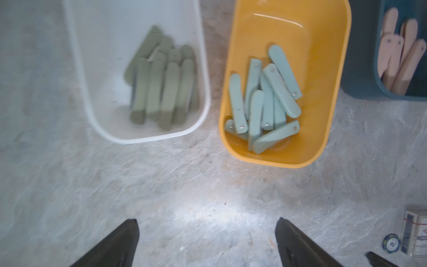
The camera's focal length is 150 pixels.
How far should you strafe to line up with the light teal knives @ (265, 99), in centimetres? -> Right by 9.7 centimetres
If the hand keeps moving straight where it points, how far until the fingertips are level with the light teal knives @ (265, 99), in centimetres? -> 19.1 centimetres
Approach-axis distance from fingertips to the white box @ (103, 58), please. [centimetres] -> 20.3 centimetres
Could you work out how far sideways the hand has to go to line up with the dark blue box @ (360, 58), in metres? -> Right by 0.236 metres
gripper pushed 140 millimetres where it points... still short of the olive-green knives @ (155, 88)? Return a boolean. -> True
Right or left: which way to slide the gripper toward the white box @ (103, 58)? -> Left
